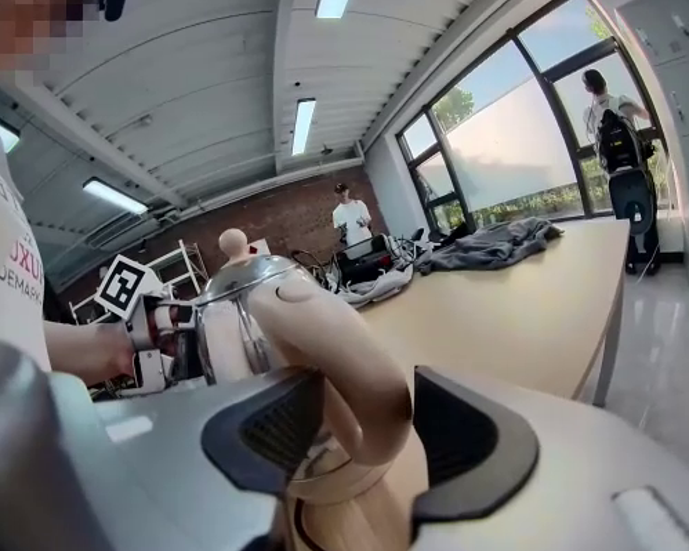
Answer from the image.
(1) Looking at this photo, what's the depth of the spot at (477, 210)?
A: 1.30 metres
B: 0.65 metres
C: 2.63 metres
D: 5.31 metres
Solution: C: 2.63 metres
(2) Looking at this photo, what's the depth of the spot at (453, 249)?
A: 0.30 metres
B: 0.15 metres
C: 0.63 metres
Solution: C: 0.63 metres
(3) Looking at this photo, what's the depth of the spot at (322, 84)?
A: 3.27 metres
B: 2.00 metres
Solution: B: 2.00 metres
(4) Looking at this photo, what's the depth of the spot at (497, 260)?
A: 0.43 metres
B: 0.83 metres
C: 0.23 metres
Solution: A: 0.43 metres
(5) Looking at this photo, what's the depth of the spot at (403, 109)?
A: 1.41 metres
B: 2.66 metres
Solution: B: 2.66 metres
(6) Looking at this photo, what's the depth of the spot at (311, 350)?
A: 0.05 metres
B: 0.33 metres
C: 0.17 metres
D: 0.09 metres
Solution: D: 0.09 metres
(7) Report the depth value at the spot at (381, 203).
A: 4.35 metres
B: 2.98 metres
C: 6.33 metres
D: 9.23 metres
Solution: A: 4.35 metres
